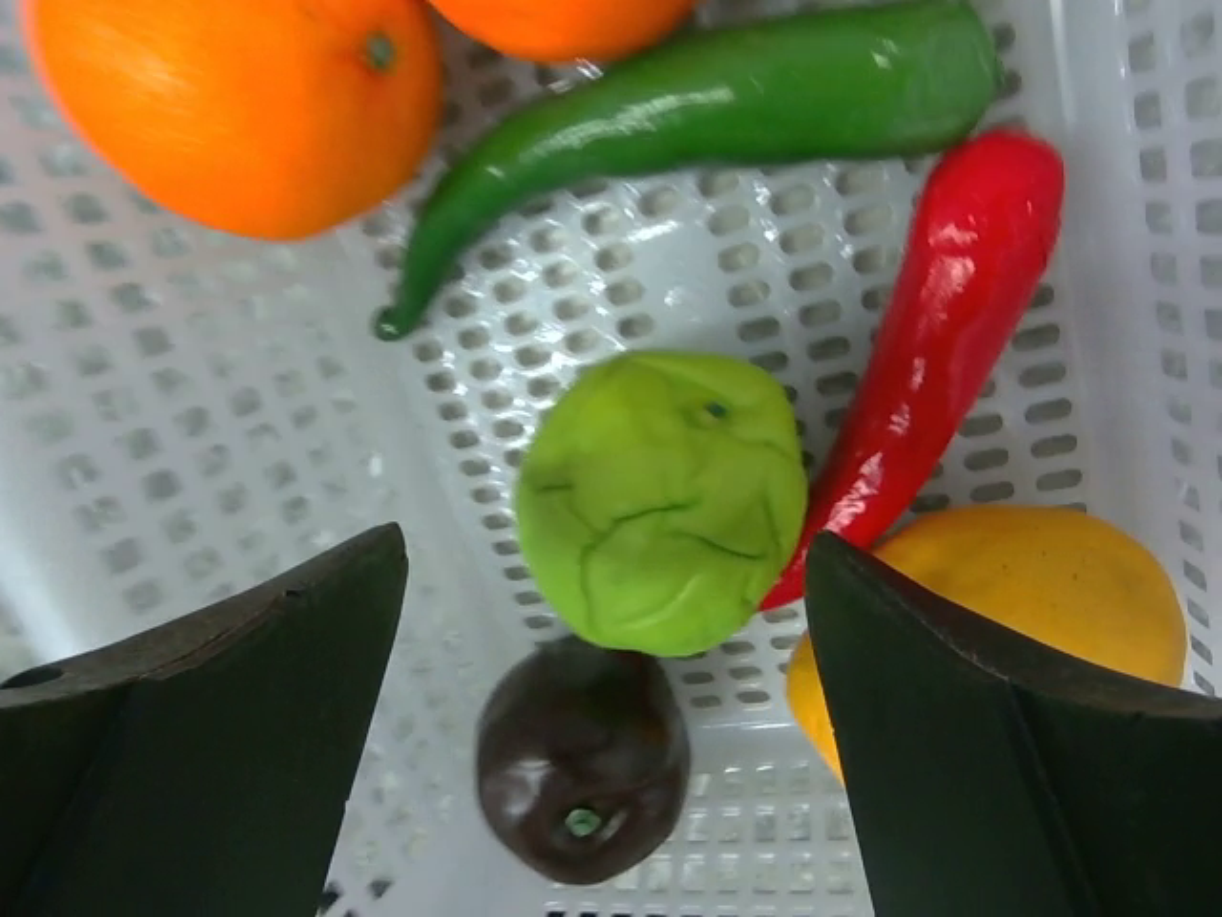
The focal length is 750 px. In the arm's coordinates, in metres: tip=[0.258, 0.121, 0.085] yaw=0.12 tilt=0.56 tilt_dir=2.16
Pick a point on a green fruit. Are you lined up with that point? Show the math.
Green fruit: at (663, 478)
Where the gripper would land: (606, 537)
Error right in the image ≈ 0.010 m
Error up in the image ≈ 0.011 m
Image right, in the arm's axes = (cos(yaw), sin(yaw)) = (cos(0.12), sin(0.12)) = (0.993, 0.120)
Image up, in the arm's axes = (-sin(yaw), cos(yaw)) = (-0.120, 0.993)
Move = error right × image right + error up × image up = 0.010 × (0.993, 0.120) + 0.011 × (-0.120, 0.993) = (0.009, 0.012) m
Goal = tip + move = (0.258, 0.121) + (0.009, 0.012) = (0.267, 0.133) m
Length of the move = √(0.009² + 0.012²) = 0.015 m
Lined up (within 0.02 m)? 0.015 < 0.02, so yes
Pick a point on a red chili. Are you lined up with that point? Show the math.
Red chili: at (986, 220)
Where the gripper would land: (606, 537)
Error right in the image ≈ 0.067 m
Error up in the image ≈ 0.060 m
Image right, in the arm's axes = (cos(yaw), sin(yaw)) = (cos(0.12), sin(0.12)) = (0.993, 0.120)
Image up, in the arm's axes = (-sin(yaw), cos(yaw)) = (-0.120, 0.993)
Move = error right × image right + error up × image up = 0.067 × (0.993, 0.120) + 0.060 × (-0.120, 0.993) = (0.059, 0.068) m
Goal = tip + move = (0.258, 0.121) + (0.059, 0.068) = (0.317, 0.189) m
Length of the move = √(0.059² + 0.068²) = 0.090 m
Lined up (within 0.02 m)? 0.090 ≥ 0.02, so no
